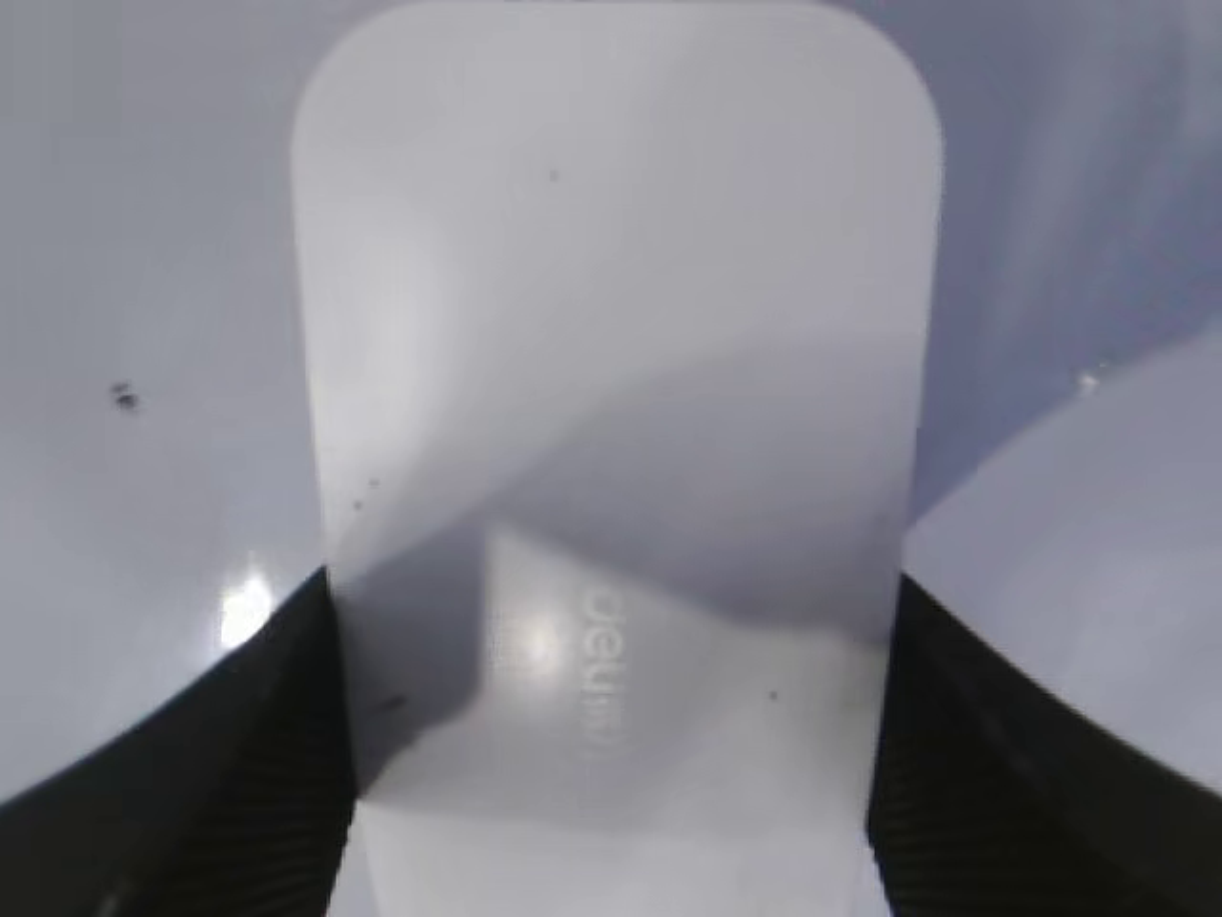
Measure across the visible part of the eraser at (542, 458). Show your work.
True size ≈ 6.0 cm
Edge pixels: (317, 458), (913, 458)
Size in pixels = 913 − 317 = 596 px
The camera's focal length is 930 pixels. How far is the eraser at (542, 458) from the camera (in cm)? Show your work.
Depth = focal length × true size / size in pixels = 930 × 6.0 / 596 = 9.4 cm
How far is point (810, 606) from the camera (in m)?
0.10
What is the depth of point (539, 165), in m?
0.09
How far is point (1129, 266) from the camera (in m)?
0.13
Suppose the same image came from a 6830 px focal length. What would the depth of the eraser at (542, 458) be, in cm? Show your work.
Depth = focal length × true size / size in pixels = 6830 × 6.0 / 596 = 68.8 cm
